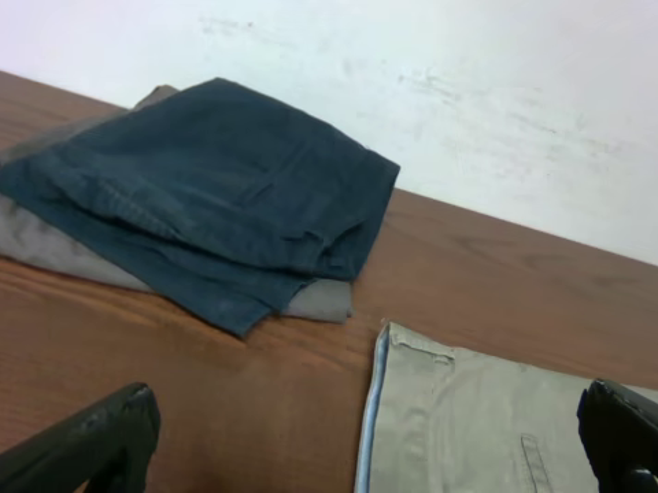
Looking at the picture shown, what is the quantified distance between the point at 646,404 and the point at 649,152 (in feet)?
2.034

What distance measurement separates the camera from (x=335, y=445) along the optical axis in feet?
0.886

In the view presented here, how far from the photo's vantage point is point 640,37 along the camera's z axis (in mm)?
484

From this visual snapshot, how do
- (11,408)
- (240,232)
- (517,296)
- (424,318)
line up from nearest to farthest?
(11,408)
(240,232)
(424,318)
(517,296)

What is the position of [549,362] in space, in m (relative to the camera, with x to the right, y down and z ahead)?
(0.200, 0.106, 0.386)

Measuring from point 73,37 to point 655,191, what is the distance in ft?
2.550

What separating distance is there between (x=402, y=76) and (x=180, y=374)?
1.385ft

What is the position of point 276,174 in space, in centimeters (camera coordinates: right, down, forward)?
(-5.1, -7.2, 45.2)

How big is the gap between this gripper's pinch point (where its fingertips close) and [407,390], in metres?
0.239

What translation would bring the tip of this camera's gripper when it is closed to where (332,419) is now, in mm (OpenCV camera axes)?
(-5, 77, 190)

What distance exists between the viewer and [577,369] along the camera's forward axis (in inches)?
15.34

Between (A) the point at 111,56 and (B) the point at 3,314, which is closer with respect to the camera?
(B) the point at 3,314

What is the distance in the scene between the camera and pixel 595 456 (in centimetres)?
8.3

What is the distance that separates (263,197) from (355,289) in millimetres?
119

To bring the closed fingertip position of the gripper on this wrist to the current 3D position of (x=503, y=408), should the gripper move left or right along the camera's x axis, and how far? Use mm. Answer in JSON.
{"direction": "right", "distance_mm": 125}

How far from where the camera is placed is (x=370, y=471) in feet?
0.852

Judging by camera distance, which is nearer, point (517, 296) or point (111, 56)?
point (517, 296)

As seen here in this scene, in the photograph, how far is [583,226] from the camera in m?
0.613

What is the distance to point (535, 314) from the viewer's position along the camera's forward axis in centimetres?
44.4

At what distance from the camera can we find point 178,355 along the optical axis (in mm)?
298

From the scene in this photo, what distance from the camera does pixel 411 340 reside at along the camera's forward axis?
363 millimetres

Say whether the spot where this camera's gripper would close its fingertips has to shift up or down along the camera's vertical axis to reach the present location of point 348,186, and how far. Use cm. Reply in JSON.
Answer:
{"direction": "up", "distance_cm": 9.5}

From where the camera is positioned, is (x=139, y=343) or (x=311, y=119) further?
(x=311, y=119)

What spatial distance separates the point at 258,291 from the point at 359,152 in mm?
225

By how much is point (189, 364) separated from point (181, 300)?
0.048 meters

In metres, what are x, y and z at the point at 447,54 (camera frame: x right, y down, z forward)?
(0.141, -0.229, 0.518)

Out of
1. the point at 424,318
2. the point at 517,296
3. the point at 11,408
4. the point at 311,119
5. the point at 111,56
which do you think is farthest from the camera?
the point at 111,56
